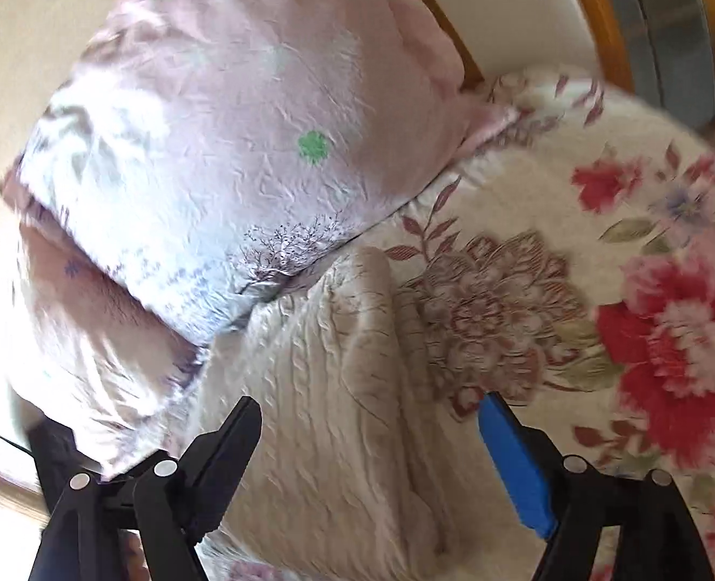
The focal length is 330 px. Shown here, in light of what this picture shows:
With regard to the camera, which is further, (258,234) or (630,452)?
(258,234)

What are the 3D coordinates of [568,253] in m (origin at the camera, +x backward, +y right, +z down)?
(-0.179, 0.132, -0.025)

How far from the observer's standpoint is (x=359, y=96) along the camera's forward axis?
0.210 m

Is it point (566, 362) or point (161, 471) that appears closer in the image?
point (161, 471)

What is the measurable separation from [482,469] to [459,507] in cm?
2.4

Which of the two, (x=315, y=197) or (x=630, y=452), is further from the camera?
(x=315, y=197)

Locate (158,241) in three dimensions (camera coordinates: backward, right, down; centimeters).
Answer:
(-26.3, -18.1, -4.6)

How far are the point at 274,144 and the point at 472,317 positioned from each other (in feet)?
0.593

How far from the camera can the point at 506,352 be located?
0.586 ft

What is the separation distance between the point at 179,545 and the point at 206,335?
361mm

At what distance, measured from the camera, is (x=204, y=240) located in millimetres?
266

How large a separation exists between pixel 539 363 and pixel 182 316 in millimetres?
354

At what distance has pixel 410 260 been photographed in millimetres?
265

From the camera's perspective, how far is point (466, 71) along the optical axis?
0.994ft

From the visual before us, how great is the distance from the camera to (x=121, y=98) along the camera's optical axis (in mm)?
183

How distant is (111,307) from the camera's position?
1.095 ft

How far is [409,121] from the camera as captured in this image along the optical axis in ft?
0.801
